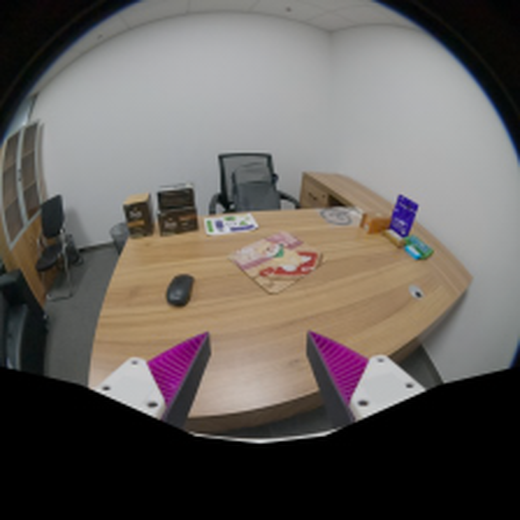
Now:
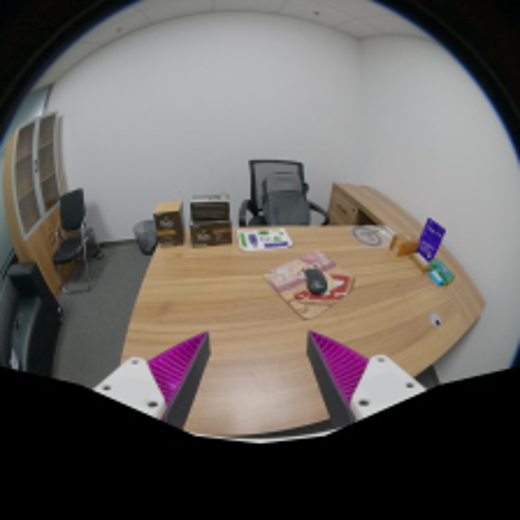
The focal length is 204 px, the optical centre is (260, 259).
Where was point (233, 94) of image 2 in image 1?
[202, 92]
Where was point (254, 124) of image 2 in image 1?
[223, 120]
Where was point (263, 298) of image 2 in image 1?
[228, 276]
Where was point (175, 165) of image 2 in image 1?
[147, 166]
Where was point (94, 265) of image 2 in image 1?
[74, 271]
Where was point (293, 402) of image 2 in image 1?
[262, 378]
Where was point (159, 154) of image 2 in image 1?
[132, 155]
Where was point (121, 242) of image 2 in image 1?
[99, 246]
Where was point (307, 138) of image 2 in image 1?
[276, 130]
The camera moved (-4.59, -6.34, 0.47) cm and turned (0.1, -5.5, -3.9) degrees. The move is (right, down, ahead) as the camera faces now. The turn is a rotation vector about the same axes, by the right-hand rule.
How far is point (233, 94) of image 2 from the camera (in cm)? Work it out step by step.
In image 1: (202, 92)
Lens distortion: too large to triangulate
Depth ≈ 126.3 cm
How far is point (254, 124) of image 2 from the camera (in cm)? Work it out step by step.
In image 1: (223, 120)
Lens distortion: too large to triangulate
Depth ≈ 146.9 cm
